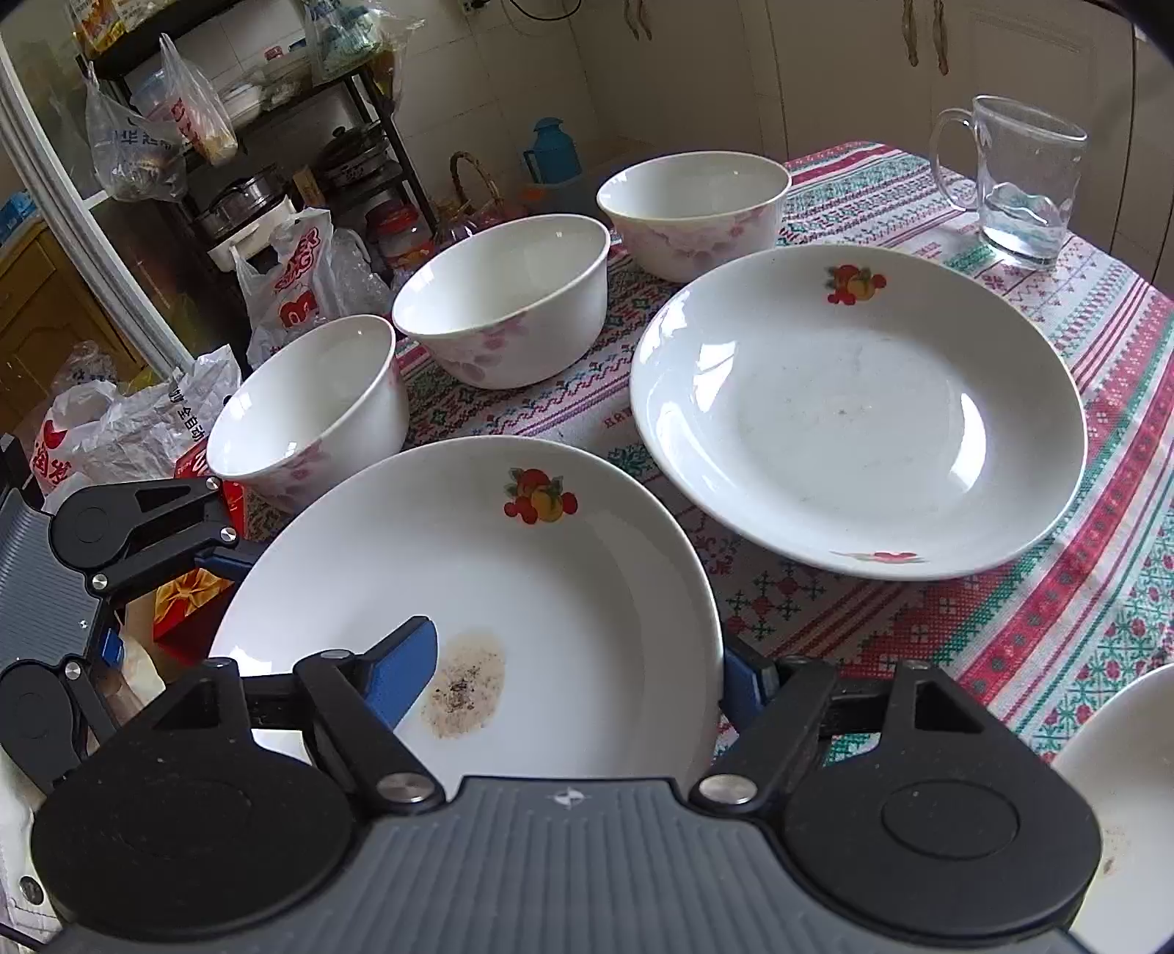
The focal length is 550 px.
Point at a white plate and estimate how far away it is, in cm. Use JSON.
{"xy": [902, 432], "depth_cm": 19.1}
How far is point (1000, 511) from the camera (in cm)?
14.3
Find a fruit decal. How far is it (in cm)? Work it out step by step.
Position in the image: (536, 498)
Edges: (540, 519), (542, 471)
Apparent size = √((542 − 540)² + (519 − 471)²) = 48 px
True size ≈ 1.6 cm
Distance from the camera = focal length × true size / apparent size = 550 × 1.6 / 48 = 18.3 cm
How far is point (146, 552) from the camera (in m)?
0.176
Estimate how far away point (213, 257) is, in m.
1.011
